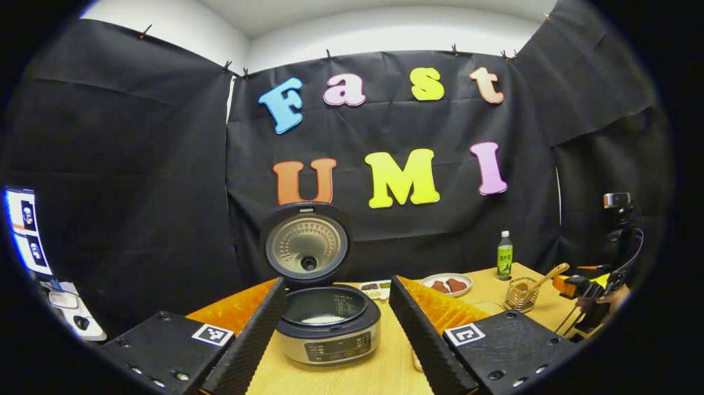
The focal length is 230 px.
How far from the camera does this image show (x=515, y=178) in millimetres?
851

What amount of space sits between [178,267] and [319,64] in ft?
4.46

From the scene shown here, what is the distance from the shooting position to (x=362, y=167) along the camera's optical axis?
97.1 centimetres

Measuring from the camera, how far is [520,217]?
2.722ft

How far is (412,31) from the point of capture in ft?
3.32

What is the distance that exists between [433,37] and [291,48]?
3.570 feet

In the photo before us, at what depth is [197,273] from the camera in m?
0.75

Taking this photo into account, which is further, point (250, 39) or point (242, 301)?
point (250, 39)

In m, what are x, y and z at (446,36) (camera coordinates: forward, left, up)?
(0.931, -0.609, 1.129)

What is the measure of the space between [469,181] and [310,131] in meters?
0.79

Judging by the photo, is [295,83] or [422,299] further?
[295,83]

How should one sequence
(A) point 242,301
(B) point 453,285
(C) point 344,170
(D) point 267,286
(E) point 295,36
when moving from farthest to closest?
(E) point 295,36 > (C) point 344,170 > (B) point 453,285 > (D) point 267,286 > (A) point 242,301

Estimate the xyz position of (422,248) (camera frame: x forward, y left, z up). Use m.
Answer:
(0.934, -0.315, -0.262)

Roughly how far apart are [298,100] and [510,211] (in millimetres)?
1217

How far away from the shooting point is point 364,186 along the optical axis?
96.2 cm

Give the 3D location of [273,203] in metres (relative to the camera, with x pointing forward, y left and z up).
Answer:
(0.962, 0.354, -0.034)

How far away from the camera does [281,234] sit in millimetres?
459

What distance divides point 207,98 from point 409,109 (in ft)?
3.36

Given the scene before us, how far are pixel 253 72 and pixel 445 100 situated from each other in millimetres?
1115

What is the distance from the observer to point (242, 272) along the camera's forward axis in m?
0.97

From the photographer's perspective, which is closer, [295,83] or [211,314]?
[211,314]

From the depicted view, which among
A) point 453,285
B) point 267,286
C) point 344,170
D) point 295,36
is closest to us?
point 267,286

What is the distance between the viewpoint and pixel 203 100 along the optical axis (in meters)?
0.81
